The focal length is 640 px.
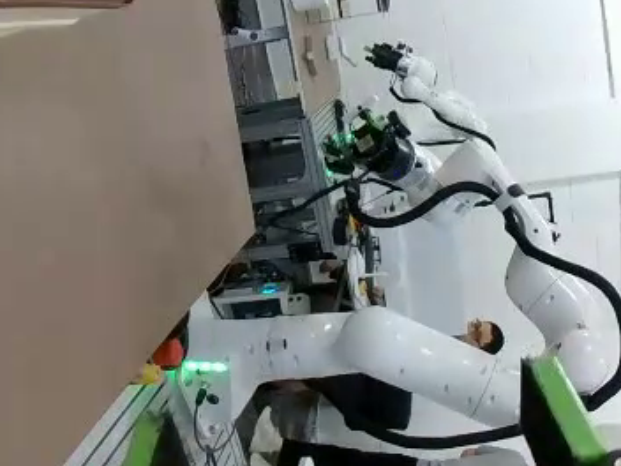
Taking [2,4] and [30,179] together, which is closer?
[2,4]

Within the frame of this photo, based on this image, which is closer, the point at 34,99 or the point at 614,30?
the point at 34,99

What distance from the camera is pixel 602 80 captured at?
166.62 inches

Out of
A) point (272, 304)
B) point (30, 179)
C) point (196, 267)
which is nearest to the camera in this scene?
point (30, 179)

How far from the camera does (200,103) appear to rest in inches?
38.71

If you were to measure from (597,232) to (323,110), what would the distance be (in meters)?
2.78

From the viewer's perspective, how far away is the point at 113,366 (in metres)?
0.66

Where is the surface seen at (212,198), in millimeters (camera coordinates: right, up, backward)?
(-155, 54, -1001)

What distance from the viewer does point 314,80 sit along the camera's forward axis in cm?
279.7

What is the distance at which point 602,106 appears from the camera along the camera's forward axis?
429.7 centimetres

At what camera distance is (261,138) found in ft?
10.16

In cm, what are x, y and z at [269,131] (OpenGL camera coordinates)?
(-20.3, 49.3, -308.7)

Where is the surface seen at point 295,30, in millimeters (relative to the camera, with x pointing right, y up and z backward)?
(-64, 833, -2556)

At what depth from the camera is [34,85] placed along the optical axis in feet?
1.83

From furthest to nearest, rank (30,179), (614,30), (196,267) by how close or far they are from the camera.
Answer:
(614,30), (196,267), (30,179)

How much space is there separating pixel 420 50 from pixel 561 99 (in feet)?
3.61

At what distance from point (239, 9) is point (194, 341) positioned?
12.022ft

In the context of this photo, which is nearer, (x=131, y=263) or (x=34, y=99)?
(x=34, y=99)

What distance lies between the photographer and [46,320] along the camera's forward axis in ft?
1.81

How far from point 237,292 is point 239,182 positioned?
2156mm

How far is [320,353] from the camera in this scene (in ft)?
3.40

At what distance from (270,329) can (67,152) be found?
551 mm

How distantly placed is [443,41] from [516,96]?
66.1 cm
